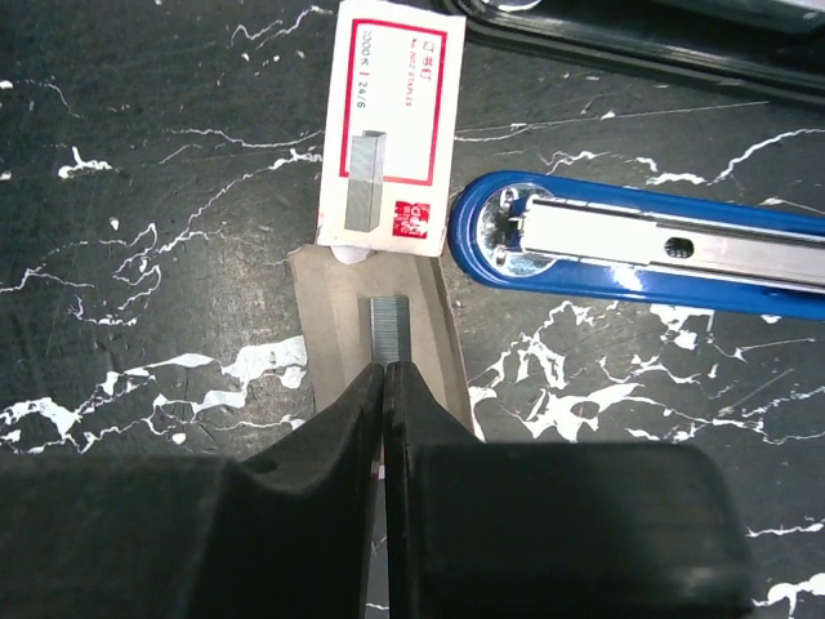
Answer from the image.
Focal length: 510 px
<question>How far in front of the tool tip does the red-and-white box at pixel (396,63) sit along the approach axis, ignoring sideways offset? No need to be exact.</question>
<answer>6 centimeters</answer>
